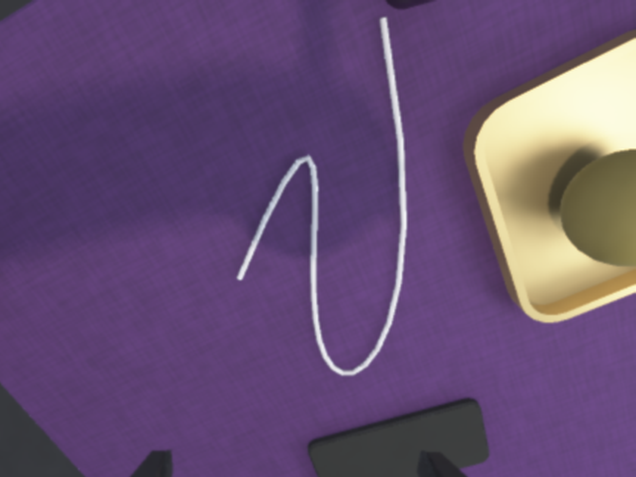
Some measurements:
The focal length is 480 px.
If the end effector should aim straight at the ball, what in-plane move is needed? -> right by 17 cm, up by 3 cm
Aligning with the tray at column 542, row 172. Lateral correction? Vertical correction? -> right by 17 cm, up by 4 cm
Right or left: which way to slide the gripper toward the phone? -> right
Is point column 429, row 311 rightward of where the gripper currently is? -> yes
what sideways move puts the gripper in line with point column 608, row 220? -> right by 18 cm
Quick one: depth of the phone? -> ~39 cm
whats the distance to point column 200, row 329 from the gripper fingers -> ~23 cm
